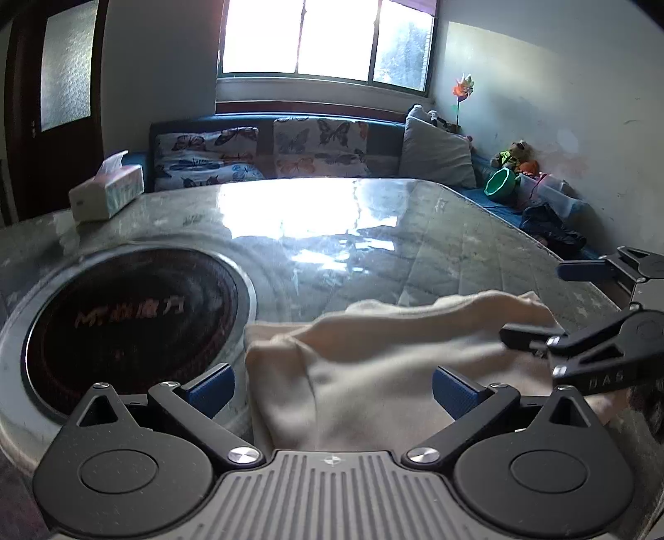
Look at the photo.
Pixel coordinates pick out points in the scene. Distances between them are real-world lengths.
Input: Based on this photo, what's the distance between point <108, 356> and point <500, 285>? Reply in plain English.
Output: The estimated distance from point <500, 285> to point <108, 356> is 15.4 in.
Input: How far are point <472, 428> and point <291, 239> from each other? Reply in plain English.
Output: The real-world distance between point <472, 428> and point <291, 239> is approximately 12.3 in.
Input: Checking: how far is point <472, 428> from my camera right now? Reply in plain English.
Output: The camera is separated from point <472, 428> by 2.7 in.
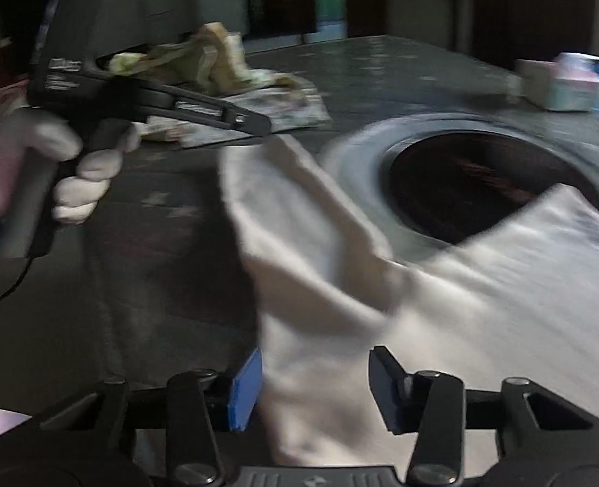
Input: Based on this photo, what's the distance between point <595, 140> and point <137, 110>? Reply in plain English.
Output: The estimated distance from point <137, 110> to point <595, 140> is 20.2 in.
Input: How far are point <409, 210> and point <386, 23> from each other? Reply in plain English.
Output: The real-world distance between point <409, 210> and point <386, 23> is approximately 113.8 in.
Input: Checking: how far is point <466, 276> from my camera right now? Reply in plain English.
Output: The camera is separated from point <466, 276> by 9.5 in.
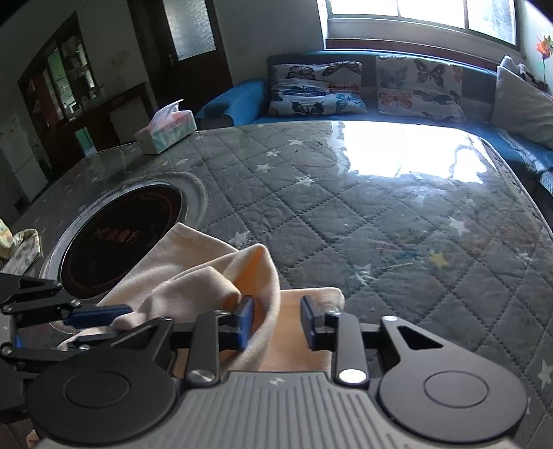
Input: Based on this photo, what's the distance between point <225, 288> and point <136, 54>? Reply in plain English.
Output: The estimated distance from point <136, 54> to point <225, 288> is 106.9 in.
Input: How far are point <239, 51> and point <394, 47> from each other? Reply in plain English.
Output: The real-world distance between point <239, 51> and point <394, 47> is approximately 48.4 in.
Input: Checking: how far is point <225, 288> from my camera right now? Reply in plain English.
Output: The camera is separated from point <225, 288> by 6.0 in.
